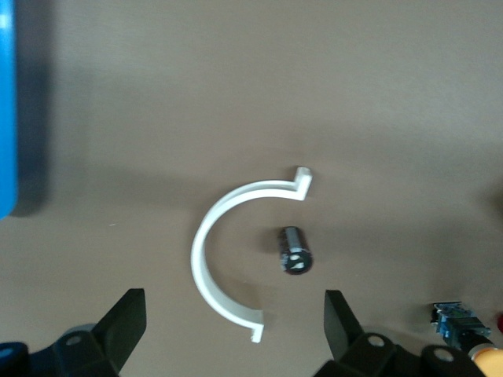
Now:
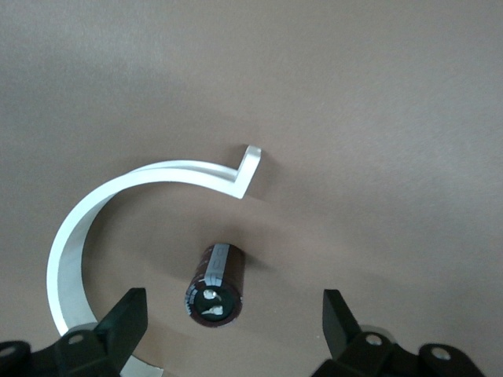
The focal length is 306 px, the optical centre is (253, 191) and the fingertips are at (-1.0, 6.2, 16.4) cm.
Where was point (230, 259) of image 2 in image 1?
[300, 235]
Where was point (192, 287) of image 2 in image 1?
[284, 254]
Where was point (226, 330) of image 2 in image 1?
[306, 276]
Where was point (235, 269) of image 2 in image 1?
[304, 240]
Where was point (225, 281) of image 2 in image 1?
[302, 248]
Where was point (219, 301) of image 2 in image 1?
[301, 260]
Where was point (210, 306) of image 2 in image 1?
[295, 263]
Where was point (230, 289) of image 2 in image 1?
[306, 252]
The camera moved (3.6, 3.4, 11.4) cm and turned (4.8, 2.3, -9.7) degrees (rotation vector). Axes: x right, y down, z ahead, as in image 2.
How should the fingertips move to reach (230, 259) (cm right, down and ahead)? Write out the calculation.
Match in image 1: (300, 235)
Lens distortion: small
Corrected for the turn = (300, 235) rotated by (-4.8, -2.3, 9.7) degrees = (278, 268)
Parallax in x = 278 - 230 = 48 px
Pixels from centre = 278 - 253 = 25 px
Depth = (focal length * move right - pixels from centre * move ahead) / parallax = (306 * 3.6 - 25 * 11.4) / 48 = (1101.6 - 285) / 48 = 816.6 / 48 = 17.0 cm
Right of the camera = (x - centre x) * depth / focal length = (230 - 253) * 17.0 / 306 = -1.3 cm
Down from the camera = (y - centre y) * depth / focal length = (259 - 191) * 17.0 / 306 = 3.8 cm
Offset = (right, down, depth) - fingertips = (-1.3, 3.8, 17.0) - (-1.0, 6.2, 16.4) = (-0.3, -2.4, 0.6) cm
Between the fingers? no
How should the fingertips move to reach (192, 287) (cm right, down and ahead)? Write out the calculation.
Match in image 1: (284, 254)
Lens distortion: small
Corrected for the turn = (284, 254) rotated by (-4.8, -2.3, 9.7) degrees = (259, 284)
Parallax in x = 259 - 192 = 67 px
Pixels from centre = 259 - 253 = 6 px
Depth = (focal length * move right - pixels from centre * move ahead) / parallax = (306 * 3.6 - 6 * 11.4) / 67 = (1101.6 - 68.4) / 67 = 1033.2 / 67 = 15.4 cm
Right of the camera = (x - centre x) * depth / focal length = (192 - 253) * 15.4 / 306 = -3.1 cm
Down from the camera = (y - centre y) * depth / focal length = (287 - 191) * 15.4 / 306 = 4.8 cm
Offset = (right, down, depth) - fingertips = (-3.1, 4.8, 15.4) - (-1.0, 6.2, 16.4) = (-2.1, -1.4, -1.0) cm
Between the fingers? maybe
